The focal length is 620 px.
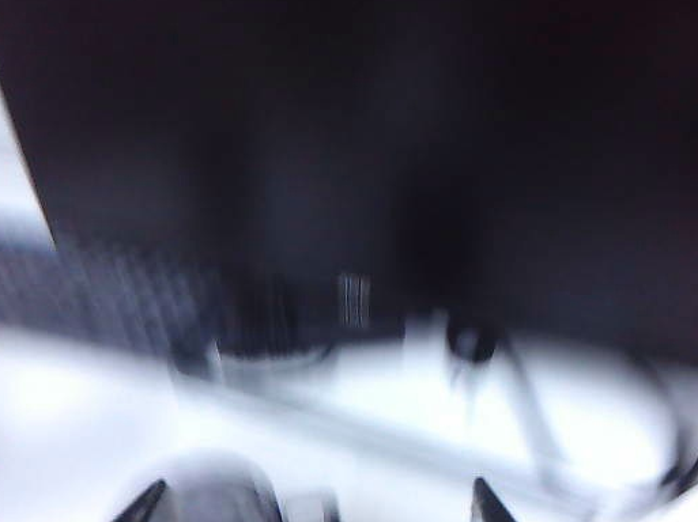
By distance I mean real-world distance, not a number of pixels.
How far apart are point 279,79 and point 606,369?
0.330 metres

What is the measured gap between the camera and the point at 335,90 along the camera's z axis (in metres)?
0.336

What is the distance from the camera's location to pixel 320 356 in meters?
0.489

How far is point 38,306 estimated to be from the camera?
546 mm

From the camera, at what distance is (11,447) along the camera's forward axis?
462mm

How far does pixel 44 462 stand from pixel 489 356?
0.330 meters

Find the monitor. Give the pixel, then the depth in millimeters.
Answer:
(483, 129), 313 millimeters

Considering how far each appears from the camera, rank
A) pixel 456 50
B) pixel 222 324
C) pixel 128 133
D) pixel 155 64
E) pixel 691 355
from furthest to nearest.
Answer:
1. pixel 222 324
2. pixel 128 133
3. pixel 155 64
4. pixel 691 355
5. pixel 456 50

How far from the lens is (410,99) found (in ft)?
1.052

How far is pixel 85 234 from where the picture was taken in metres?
0.500

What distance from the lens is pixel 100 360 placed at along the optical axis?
1.734 feet

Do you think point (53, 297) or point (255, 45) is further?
point (53, 297)

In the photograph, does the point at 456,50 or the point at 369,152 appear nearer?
the point at 456,50

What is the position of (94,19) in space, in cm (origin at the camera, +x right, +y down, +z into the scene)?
(-15.1, -14.4, 37.6)

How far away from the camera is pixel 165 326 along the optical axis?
505 mm

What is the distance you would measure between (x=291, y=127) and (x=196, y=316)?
0.710 ft

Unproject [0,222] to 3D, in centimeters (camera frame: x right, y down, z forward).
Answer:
(-36.2, -4.1, 66.9)

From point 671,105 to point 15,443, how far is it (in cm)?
47.6
